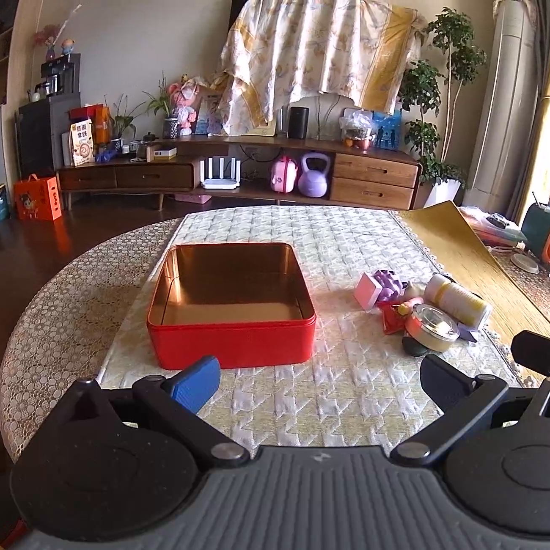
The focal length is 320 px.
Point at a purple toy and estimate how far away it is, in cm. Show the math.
Location: (393, 289)
Endpoints: (386, 270), (391, 300)
Span in the image = √((391 - 386)² + (300 - 270)²) = 30 px
Actual span ≈ 4.6 cm
Depth = focal length × actual span / span in the image = 320 × 4.6 / 30 = 49.1 cm
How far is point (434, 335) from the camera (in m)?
0.375
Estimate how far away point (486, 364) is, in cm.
38.1
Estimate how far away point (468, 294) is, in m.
0.442
